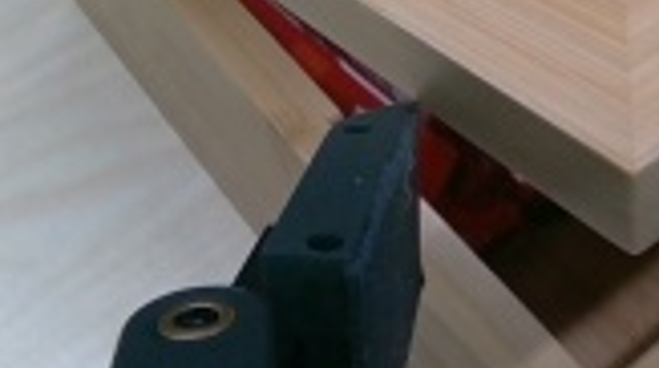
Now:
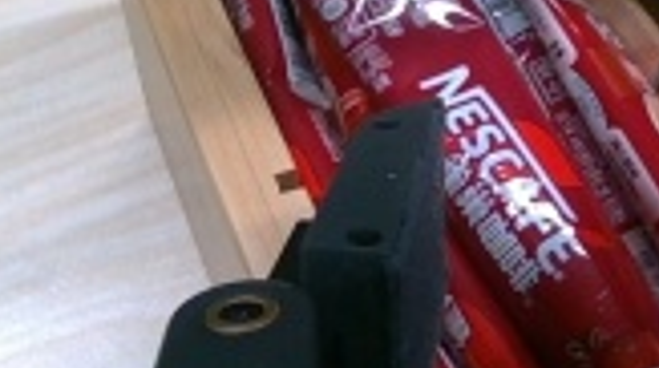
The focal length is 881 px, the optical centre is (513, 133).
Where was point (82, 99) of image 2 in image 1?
out of view
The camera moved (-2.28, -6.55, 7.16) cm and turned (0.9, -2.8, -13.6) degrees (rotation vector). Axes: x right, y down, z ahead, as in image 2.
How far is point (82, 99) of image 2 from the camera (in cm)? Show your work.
Same point in image 1: out of view, so can't triangulate
Estimated depth ≈ 21.8 cm
